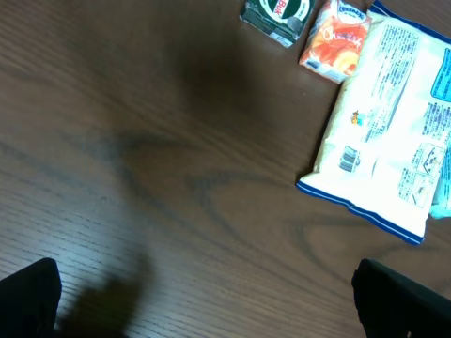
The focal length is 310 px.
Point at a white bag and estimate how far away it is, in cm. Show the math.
Position in the image: (374, 175)
Edges: (338, 99), (446, 143)
Size in pixels = √((446 - 338)² + (143 - 99)²) = 117 px
Physical size ≈ 11.3 cm
Depth = focal length × physical size / size in pixels = 310 × 11.3 / 117 = 29.9 cm
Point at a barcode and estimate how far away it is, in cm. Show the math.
Position in the image: (349, 158)
Edges: (345, 170), (352, 148)
Size in pixels = √((352 - 345)² + (170 - 148)²) = 23 px
Physical size ≈ 2.3 cm
Depth = focal length × physical size / size in pixels = 310 × 2.3 / 23 = 31.0 cm
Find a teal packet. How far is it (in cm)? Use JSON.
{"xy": [278, 17], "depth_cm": 29.0}
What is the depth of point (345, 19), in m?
0.30
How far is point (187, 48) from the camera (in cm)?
29.3
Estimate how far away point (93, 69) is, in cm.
27.0
